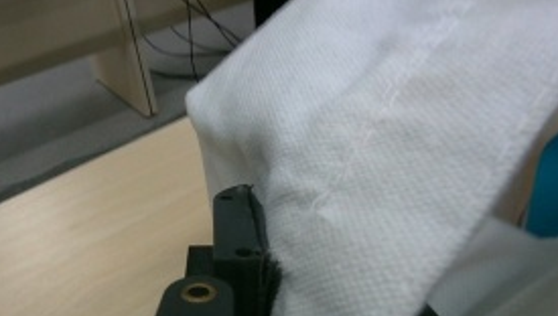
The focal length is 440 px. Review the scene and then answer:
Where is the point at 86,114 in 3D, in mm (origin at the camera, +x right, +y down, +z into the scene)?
(-868, -197, 1913)

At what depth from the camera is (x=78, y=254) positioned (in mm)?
340

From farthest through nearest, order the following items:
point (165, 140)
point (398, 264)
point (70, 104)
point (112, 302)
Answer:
point (70, 104) → point (165, 140) → point (112, 302) → point (398, 264)

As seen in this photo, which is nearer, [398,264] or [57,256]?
[398,264]

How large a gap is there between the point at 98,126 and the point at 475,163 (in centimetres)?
193.7

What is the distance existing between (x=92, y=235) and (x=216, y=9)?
5.286ft

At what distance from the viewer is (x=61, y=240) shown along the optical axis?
353mm

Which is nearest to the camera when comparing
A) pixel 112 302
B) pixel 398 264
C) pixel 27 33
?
pixel 398 264

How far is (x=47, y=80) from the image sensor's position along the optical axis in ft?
7.266

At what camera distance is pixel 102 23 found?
154.6cm

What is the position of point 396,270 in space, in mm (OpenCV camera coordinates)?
(18, 17, 69)

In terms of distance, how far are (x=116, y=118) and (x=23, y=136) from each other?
40.3 centimetres

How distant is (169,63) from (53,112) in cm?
63.1

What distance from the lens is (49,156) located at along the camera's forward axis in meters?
1.652

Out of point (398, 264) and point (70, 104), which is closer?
point (398, 264)

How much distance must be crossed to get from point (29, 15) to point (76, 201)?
1.252m

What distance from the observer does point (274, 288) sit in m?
0.084

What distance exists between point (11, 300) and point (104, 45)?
146.3 centimetres

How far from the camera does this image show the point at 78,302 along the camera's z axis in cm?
30.2

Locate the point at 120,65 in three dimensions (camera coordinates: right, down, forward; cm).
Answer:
(-66.7, -38.8, 181.7)

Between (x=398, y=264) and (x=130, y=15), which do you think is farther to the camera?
(x=130, y=15)

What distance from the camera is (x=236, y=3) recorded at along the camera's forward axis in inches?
73.66

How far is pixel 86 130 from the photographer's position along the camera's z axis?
1810 mm
